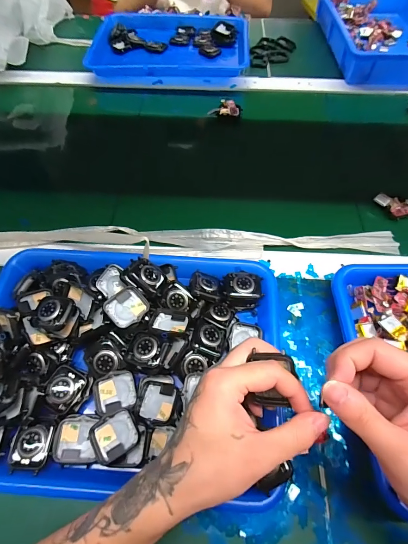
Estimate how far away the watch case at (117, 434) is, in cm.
28.4
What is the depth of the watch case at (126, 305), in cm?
32.9
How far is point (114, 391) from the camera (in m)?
0.301
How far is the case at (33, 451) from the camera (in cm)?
27.9
